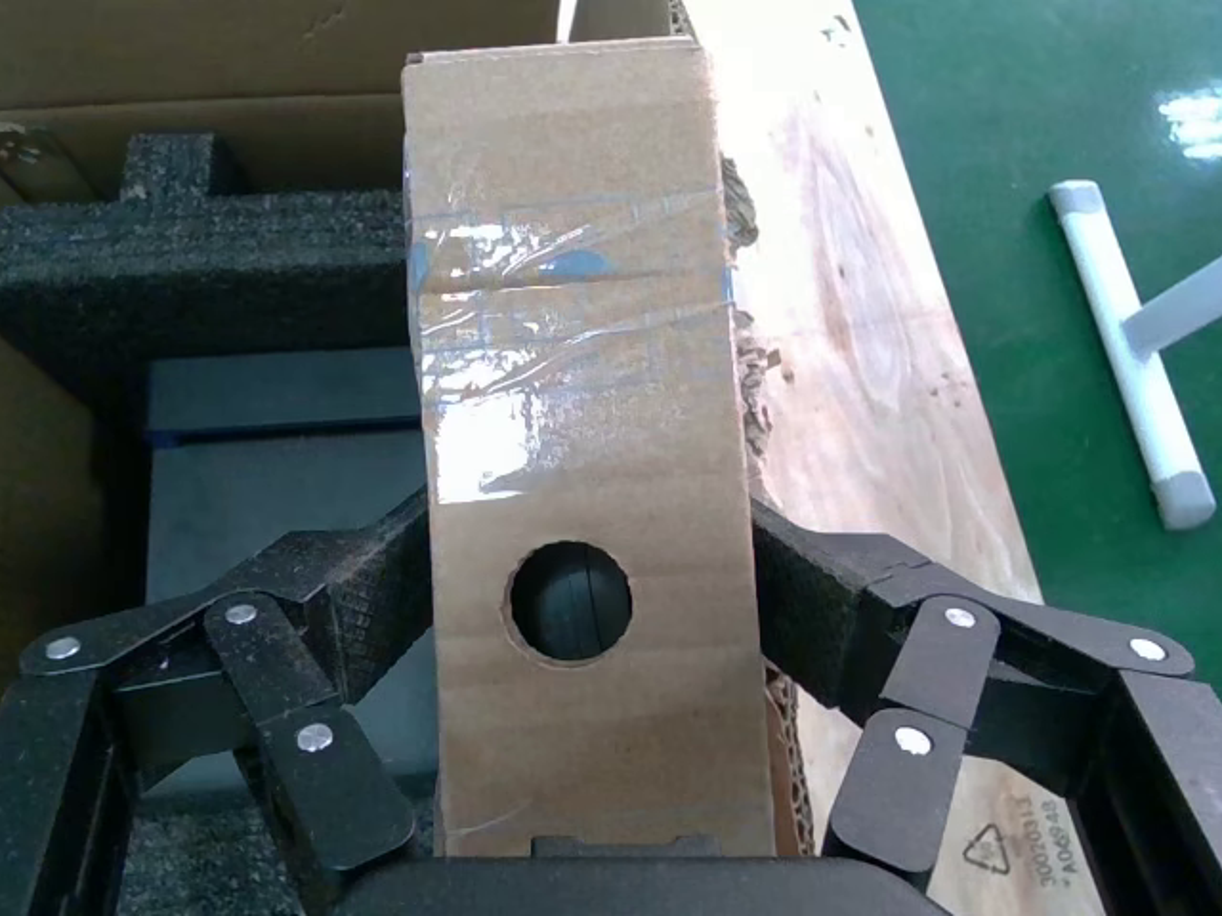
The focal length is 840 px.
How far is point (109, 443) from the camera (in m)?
0.50
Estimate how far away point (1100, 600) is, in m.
1.21
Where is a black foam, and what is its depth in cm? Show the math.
Pixel: (191, 270)
Edge pixels: (154, 135), (213, 354)
Size in pixels = sqrt((213 - 154)^2 + (354 - 135)^2) = 227 px
Actual size ≈ 10.4 cm
Depth = focal length * actual size / size in pixels = 840 * 10.4 / 227 = 38.5 cm
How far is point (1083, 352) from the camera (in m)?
1.29
